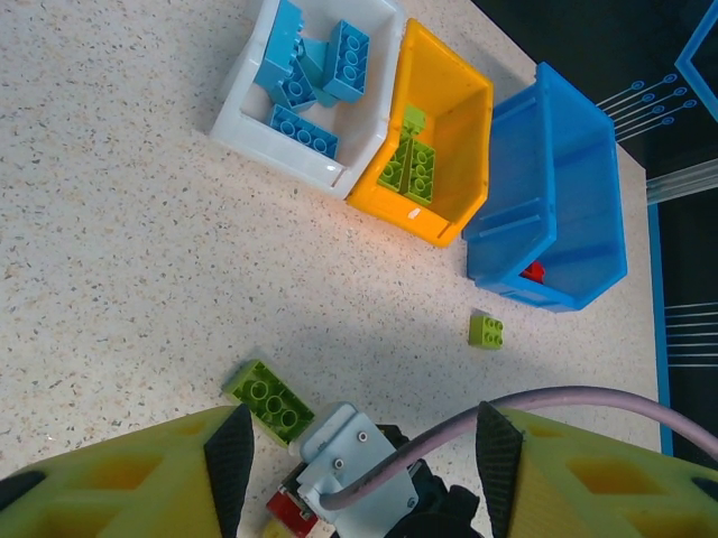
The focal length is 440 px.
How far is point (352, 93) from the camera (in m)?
0.37
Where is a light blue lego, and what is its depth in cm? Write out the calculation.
Pixel: (348, 50)
Endpoints: (325, 59), (367, 63)
Size in the image = √((367 - 325)² + (63 - 59)²) = 42 px
True size ≈ 3.7 cm
Distance from the camera = focal length · true size / size in the image = 440 · 3.7 / 42 = 38.8 cm
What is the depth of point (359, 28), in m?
0.40
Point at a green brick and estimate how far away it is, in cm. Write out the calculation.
Pixel: (485, 330)
Endpoints: (469, 332), (502, 332)
Size in the image = 502 - 469 = 33 px
True size ≈ 3.7 cm
Distance from the camera = focal length · true size / size in the image = 440 · 3.7 / 33 = 49.3 cm
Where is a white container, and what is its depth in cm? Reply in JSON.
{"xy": [360, 123], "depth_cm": 37.2}
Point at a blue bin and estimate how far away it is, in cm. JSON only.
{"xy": [550, 212], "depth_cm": 41.2}
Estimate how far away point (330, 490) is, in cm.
22.8
